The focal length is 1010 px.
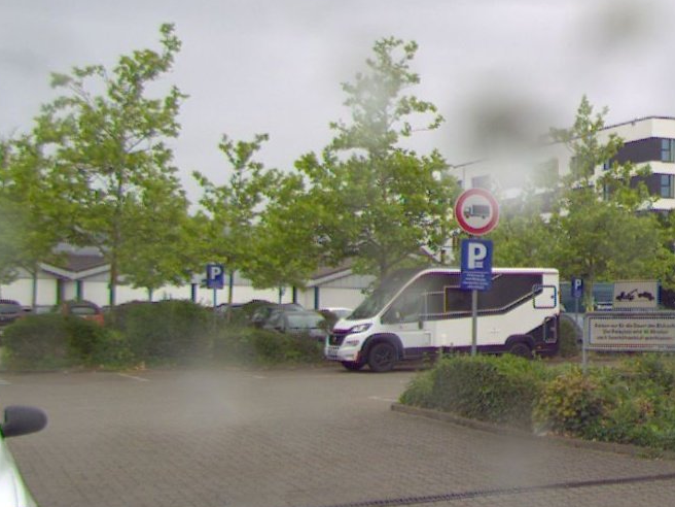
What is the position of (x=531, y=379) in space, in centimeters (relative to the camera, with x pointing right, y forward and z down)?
(222, 1169, 141)

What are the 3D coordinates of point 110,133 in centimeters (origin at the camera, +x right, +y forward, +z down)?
(-541, 2783, -283)

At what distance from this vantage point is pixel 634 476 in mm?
8764

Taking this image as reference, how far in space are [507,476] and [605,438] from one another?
2.07 m

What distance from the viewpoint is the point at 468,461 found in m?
9.61

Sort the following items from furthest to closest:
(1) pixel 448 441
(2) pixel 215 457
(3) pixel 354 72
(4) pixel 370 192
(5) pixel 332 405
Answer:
(3) pixel 354 72
(4) pixel 370 192
(5) pixel 332 405
(1) pixel 448 441
(2) pixel 215 457

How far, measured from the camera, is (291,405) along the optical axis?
14496 mm

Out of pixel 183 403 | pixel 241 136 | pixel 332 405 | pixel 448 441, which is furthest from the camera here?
pixel 241 136

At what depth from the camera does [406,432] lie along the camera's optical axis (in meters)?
11.5

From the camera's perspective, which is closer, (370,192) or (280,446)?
(280,446)

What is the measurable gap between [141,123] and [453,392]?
16.4m

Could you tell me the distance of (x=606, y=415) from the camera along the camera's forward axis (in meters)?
10.7

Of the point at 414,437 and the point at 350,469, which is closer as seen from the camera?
the point at 350,469

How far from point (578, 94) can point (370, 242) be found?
9243 mm

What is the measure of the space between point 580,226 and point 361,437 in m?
22.6

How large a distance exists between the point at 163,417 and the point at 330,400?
3047 mm

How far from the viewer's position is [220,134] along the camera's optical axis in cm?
4666

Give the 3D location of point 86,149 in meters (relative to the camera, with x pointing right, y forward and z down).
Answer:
(-5.74, 26.82, -2.34)

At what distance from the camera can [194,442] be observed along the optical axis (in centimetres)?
1097

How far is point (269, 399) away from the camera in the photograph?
1532cm

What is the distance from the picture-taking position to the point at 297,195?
30.3 meters

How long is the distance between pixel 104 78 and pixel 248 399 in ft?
48.6

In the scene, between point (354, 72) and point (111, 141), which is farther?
point (354, 72)
